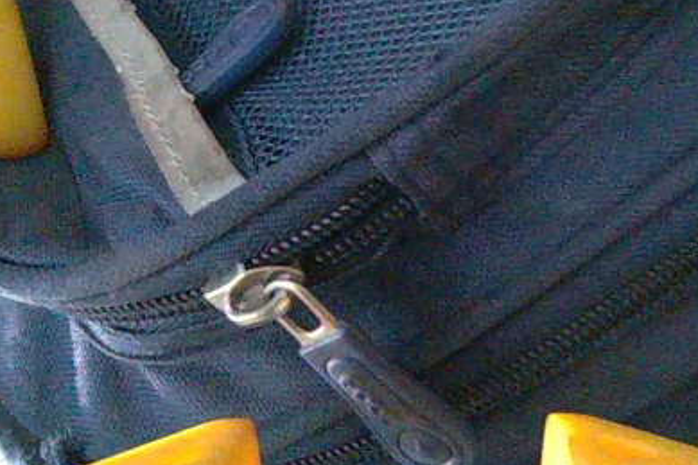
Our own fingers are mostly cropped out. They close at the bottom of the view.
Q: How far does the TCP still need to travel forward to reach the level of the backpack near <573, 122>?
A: 1.0 inches.
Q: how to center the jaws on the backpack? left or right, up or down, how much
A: It needs 1.0 inches to the right and 1.5 inches up.
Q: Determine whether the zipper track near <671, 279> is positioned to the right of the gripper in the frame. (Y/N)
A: Y
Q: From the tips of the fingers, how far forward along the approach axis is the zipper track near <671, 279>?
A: 0.7 inches forward.
